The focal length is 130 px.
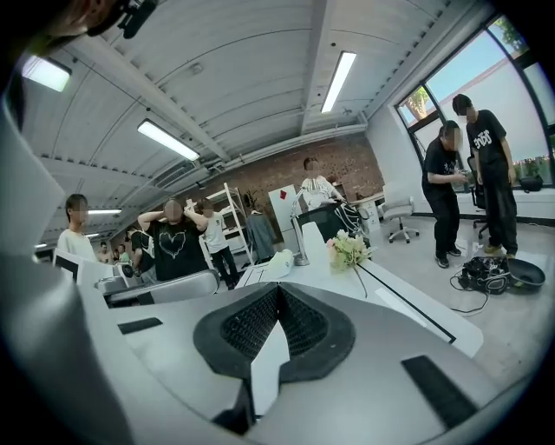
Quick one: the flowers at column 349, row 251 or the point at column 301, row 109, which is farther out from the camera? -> the point at column 301, row 109
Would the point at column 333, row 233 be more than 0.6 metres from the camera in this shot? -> yes
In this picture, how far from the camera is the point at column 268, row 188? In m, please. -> 3.15 metres
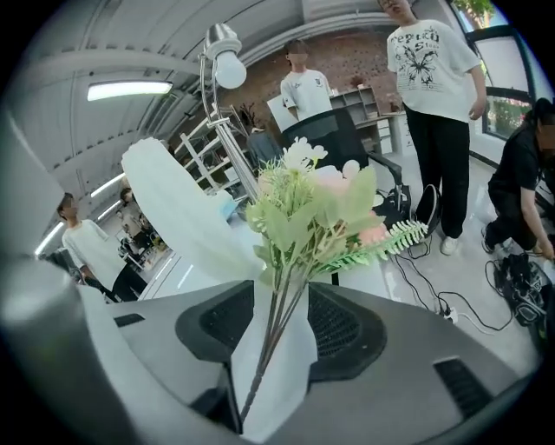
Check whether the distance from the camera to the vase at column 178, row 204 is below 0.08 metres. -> no
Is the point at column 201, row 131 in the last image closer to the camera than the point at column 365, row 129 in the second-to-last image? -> yes
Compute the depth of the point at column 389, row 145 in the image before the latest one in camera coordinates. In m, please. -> 2.35 metres
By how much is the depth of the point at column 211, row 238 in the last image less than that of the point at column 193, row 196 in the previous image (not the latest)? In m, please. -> 3.11 metres
